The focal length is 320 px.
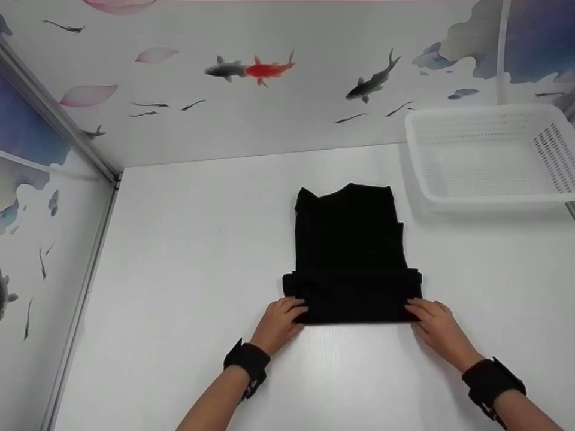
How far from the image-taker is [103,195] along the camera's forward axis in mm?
905

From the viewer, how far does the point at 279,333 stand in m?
0.57

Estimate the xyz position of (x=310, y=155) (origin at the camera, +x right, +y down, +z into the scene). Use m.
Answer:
(0.064, -0.166, 0.881)

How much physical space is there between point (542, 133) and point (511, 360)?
0.53m

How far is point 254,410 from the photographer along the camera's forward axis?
0.58 metres

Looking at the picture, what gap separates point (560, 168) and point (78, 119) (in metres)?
1.12

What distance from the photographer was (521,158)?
797 millimetres

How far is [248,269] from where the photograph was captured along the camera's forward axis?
2.361ft

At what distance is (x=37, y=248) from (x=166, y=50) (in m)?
0.50

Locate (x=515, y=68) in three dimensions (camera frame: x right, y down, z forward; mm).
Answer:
(495, -320, 710)

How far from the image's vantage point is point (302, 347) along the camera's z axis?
2.063 feet

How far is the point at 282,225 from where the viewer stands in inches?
30.41

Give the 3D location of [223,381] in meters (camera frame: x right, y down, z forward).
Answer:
(-0.097, 0.253, 0.483)

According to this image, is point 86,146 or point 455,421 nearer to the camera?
point 455,421

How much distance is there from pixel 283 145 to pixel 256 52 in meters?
0.26

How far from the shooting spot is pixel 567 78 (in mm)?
737

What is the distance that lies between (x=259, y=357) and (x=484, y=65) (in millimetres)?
750

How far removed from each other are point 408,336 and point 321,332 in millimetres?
168

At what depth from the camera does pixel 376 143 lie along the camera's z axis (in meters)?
0.83
